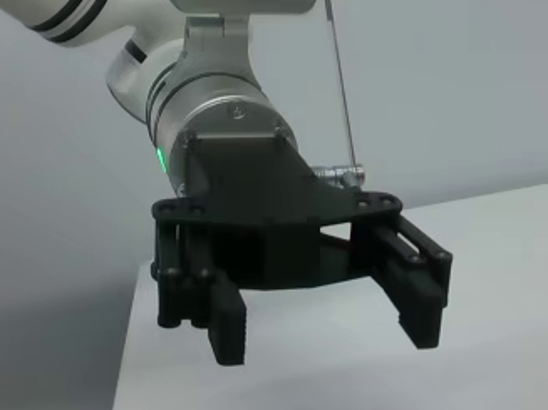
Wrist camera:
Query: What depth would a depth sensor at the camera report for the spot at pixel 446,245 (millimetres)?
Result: ~737 mm
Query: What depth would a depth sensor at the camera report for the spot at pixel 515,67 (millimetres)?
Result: ~855 mm
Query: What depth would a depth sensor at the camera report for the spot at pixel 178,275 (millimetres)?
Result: ~385 mm
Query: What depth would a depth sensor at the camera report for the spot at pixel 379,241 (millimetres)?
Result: ~415 mm
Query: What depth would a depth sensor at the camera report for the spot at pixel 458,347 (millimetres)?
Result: ~562 mm
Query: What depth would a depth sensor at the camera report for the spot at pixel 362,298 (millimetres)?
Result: ~659 mm
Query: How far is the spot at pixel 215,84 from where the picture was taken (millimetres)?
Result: ~511 mm
